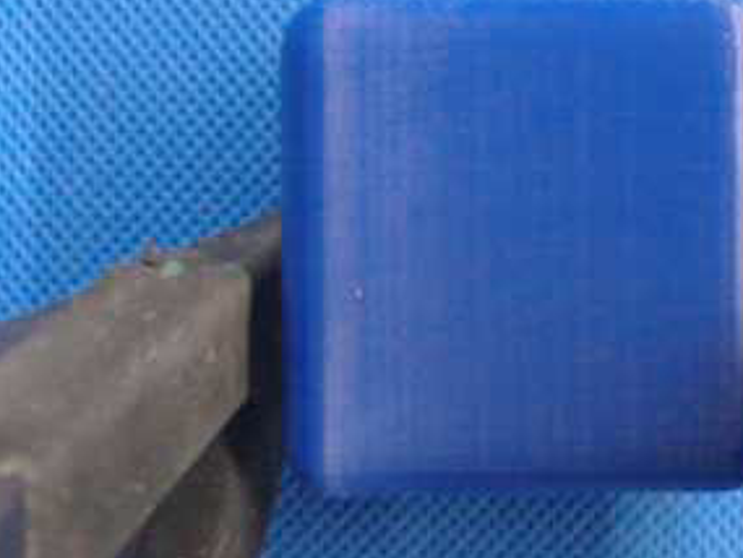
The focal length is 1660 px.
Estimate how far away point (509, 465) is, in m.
0.14
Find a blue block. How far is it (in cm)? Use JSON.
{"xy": [535, 202], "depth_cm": 13.5}
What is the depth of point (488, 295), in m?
0.14
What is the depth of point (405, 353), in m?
0.14
